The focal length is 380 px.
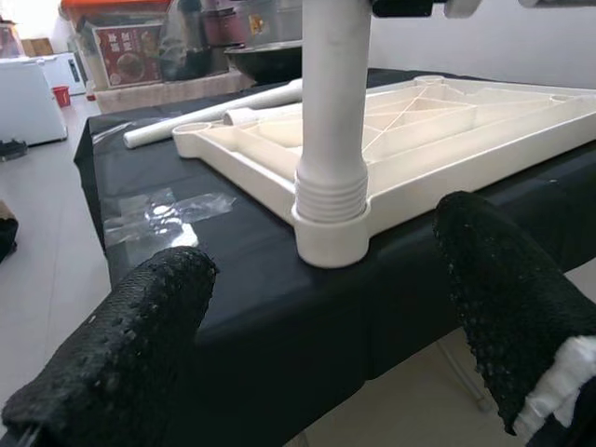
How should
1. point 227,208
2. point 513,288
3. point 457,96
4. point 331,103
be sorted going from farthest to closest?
point 457,96 > point 227,208 > point 331,103 > point 513,288

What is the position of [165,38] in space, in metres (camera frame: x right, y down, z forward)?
(-0.476, -0.649, 1.334)

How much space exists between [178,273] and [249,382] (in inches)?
7.07

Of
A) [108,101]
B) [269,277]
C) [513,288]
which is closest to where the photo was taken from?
[513,288]

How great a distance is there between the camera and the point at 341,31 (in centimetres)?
19.6

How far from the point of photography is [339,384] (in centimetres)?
26.8

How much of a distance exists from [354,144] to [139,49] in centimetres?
134.4

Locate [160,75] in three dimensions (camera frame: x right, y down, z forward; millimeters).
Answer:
(-503, -528, 1366)

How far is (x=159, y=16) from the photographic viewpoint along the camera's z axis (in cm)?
130.4

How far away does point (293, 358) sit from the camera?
24.9cm

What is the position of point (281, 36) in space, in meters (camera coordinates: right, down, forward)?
(-0.053, -0.565, 1.151)

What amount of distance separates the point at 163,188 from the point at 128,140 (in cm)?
21.2

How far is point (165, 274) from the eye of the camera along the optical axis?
0.261 ft

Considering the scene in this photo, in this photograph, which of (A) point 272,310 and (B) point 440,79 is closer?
(A) point 272,310

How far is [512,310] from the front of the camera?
67 millimetres

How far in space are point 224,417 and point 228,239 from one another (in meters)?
0.14

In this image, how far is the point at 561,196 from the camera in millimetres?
338

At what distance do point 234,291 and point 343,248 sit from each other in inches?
3.21

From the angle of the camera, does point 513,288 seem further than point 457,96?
No

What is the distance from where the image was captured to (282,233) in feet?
1.06

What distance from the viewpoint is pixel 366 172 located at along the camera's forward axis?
254mm

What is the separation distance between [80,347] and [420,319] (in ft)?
0.88

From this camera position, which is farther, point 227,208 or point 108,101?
point 108,101
